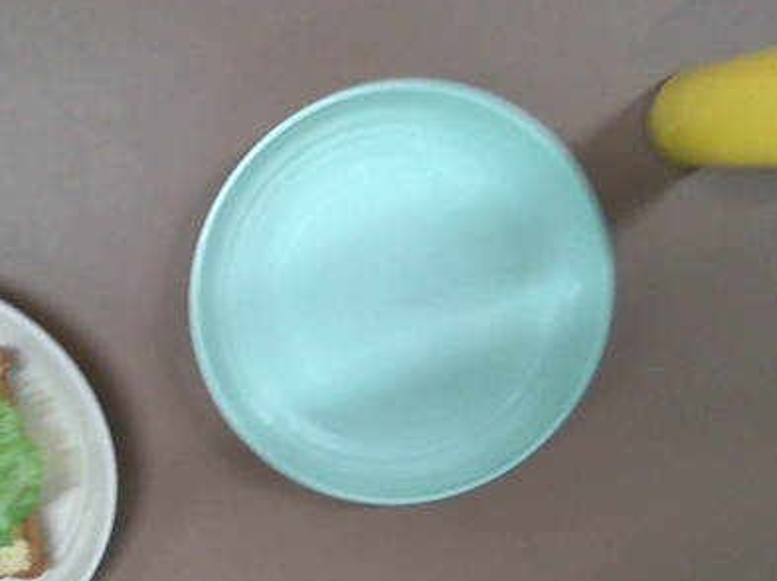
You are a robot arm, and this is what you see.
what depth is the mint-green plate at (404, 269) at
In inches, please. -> About 14.9 in.
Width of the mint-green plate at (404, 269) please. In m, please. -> About 0.200 m.
